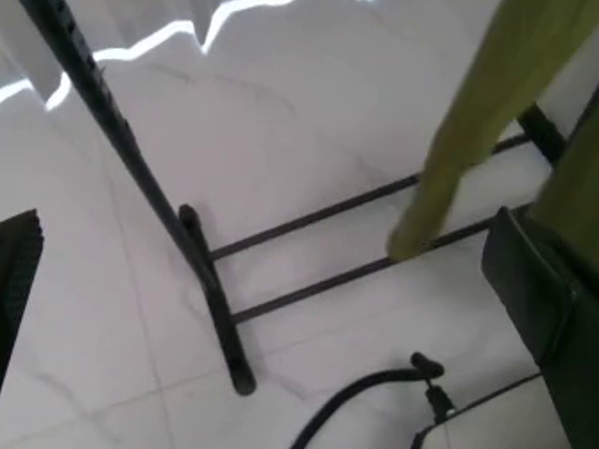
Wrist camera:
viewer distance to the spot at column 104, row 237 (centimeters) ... 119.1
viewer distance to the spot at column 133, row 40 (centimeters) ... 141.4
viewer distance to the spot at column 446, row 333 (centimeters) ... 104.9
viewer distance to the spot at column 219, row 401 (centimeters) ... 101.3
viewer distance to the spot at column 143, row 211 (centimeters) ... 121.4
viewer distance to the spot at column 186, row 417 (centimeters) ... 100.1
